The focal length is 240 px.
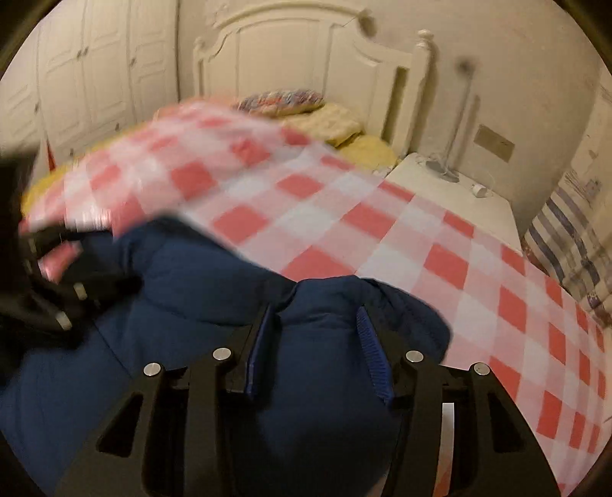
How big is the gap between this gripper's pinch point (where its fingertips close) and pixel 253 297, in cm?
3.4

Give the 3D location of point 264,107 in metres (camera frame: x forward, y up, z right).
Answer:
(0.729, 0.527, -0.154)

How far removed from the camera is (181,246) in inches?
5.99

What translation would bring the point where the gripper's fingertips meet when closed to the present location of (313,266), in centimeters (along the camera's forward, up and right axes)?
(10.9, 2.2, 0.5)

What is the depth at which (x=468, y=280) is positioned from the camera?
0.238 meters

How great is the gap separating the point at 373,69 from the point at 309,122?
0.394m

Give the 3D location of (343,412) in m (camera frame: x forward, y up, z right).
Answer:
(0.089, -0.073, 0.017)

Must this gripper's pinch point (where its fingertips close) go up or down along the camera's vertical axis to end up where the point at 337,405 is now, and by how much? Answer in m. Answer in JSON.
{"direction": "down", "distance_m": 0.034}

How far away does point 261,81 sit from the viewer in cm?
103.8

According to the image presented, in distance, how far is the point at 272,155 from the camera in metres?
0.374

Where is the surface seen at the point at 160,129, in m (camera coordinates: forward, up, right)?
(0.377, 0.260, -0.309)

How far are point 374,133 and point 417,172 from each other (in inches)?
12.29

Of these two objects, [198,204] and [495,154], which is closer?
[198,204]

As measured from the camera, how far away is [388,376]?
7.0cm

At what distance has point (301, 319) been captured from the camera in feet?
0.416

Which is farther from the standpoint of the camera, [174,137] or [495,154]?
[495,154]

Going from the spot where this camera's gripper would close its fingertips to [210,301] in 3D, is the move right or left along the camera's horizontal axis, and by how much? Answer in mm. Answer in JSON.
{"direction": "left", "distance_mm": 57}

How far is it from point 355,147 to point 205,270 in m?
0.848

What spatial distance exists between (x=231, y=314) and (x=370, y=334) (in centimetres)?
7.6

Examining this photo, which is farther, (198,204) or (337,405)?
(198,204)

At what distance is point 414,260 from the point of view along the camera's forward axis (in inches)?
9.99

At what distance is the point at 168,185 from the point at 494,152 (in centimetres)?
108.9

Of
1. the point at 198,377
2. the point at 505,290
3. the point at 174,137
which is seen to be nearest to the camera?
the point at 198,377

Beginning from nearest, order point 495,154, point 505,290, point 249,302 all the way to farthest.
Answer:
point 249,302 → point 505,290 → point 495,154

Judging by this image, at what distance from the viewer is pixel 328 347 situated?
0.114 m

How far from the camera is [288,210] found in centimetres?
29.6

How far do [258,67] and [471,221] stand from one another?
49.95 inches
